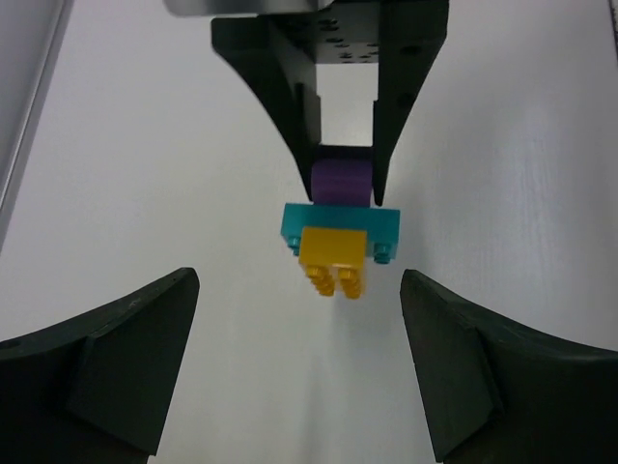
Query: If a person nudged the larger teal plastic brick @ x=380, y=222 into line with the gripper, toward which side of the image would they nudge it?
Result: left
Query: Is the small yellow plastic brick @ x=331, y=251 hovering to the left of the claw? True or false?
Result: false
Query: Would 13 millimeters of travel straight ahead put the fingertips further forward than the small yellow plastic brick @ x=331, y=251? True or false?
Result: false
